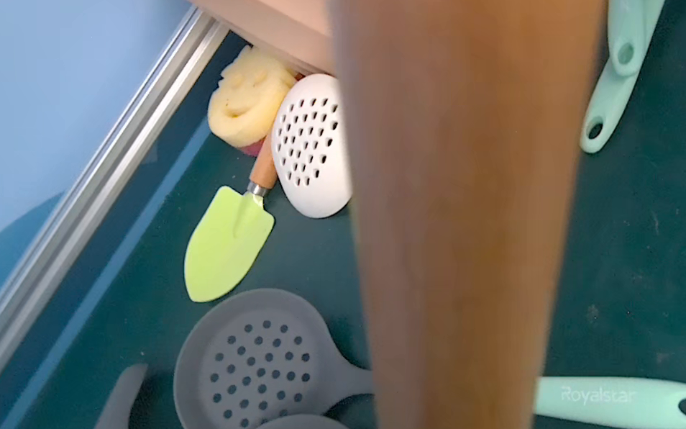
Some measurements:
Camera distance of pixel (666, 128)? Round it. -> Around 0.24 metres.
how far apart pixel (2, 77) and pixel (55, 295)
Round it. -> Around 0.20 metres.
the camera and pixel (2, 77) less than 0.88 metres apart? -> Yes.
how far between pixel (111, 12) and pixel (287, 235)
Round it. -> Around 0.26 metres.
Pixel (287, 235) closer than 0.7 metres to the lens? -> Yes.
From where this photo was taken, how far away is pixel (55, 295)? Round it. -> Around 0.54 metres.
